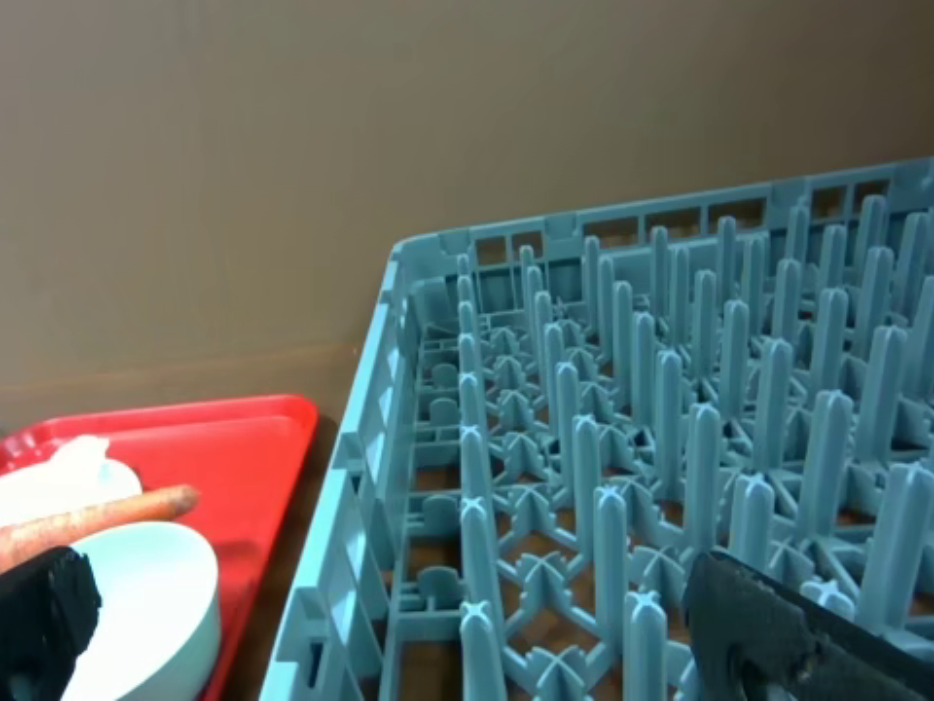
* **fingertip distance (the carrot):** 343 mm.
